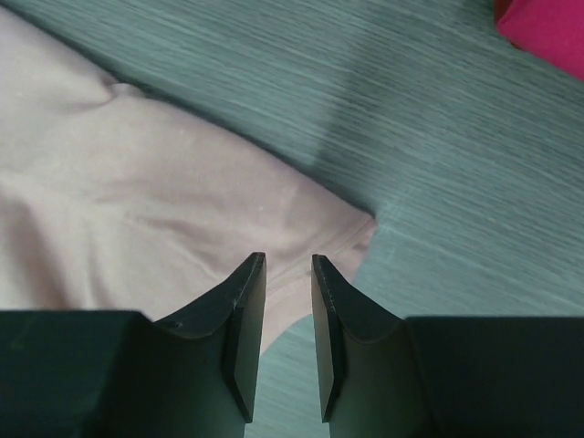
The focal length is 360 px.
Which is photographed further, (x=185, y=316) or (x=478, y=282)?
(x=478, y=282)

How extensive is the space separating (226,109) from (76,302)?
174mm

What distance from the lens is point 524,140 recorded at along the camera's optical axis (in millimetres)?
173

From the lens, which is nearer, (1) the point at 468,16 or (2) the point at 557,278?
(1) the point at 468,16

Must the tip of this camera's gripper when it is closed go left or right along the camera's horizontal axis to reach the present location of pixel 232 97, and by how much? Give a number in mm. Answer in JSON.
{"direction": "left", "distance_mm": 29}

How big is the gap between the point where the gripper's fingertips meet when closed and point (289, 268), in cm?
6.2

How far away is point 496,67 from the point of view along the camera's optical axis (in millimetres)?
163

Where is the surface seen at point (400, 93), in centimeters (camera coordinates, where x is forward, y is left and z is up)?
(17.2, -5.2, 6.1)

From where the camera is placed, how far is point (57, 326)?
0.112 feet

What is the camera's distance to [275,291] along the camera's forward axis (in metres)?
0.218

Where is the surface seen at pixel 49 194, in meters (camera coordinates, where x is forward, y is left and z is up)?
(0.218, 0.150, 0.015)

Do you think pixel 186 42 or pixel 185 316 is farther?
pixel 186 42

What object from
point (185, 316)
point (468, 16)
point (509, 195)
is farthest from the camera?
point (509, 195)

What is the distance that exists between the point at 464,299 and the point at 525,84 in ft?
0.388

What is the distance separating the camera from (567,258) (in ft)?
0.627

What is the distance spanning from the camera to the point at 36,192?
218mm

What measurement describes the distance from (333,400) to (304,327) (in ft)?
0.532

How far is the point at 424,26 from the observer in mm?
161

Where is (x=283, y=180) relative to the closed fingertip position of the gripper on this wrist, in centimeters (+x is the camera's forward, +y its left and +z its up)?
(4.0, 0.3, 3.8)

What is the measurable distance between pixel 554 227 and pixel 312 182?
5.10 inches

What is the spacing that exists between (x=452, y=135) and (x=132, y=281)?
0.688 ft

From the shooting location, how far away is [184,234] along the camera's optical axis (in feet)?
0.707

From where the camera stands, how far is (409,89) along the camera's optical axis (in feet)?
0.562

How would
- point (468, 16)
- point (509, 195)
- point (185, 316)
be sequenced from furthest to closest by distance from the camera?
point (509, 195) → point (468, 16) → point (185, 316)

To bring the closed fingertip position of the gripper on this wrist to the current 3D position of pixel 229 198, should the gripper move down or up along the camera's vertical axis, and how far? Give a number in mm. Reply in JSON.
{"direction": "up", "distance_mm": 29}

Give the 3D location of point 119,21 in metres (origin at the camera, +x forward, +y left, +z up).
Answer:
(0.176, 0.087, 0.098)

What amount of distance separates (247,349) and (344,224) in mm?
104
